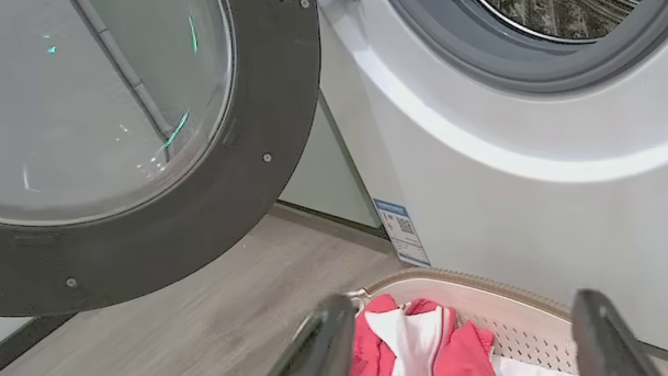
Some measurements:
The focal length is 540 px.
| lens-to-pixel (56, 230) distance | 50.2 cm. |
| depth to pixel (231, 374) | 80.0 cm. |
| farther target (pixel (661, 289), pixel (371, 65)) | Pixel (371, 65). |
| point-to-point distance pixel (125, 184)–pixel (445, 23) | 32.3 cm. |
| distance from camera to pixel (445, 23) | 50.2 cm. |
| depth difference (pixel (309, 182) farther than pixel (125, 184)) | 37.1 cm. |
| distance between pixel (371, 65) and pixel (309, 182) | 33.3 cm. |
